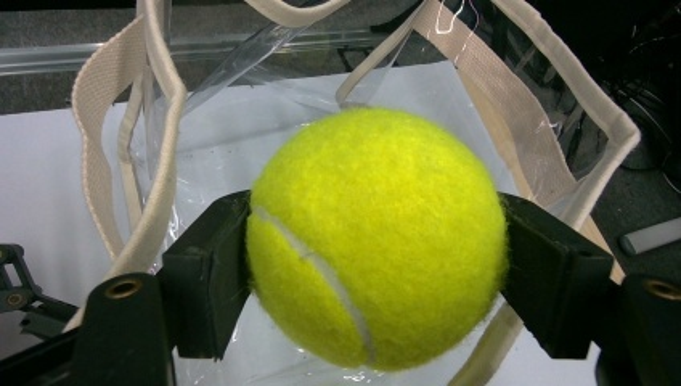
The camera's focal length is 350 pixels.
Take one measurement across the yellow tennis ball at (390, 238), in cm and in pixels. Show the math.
Actual size ≈ 5.9 cm
Edge pixels: (248, 238), (505, 238)
Size in pixels = 505 - 248 = 257 px
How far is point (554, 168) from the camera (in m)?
0.19
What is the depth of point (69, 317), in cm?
17.1
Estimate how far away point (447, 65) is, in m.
0.42
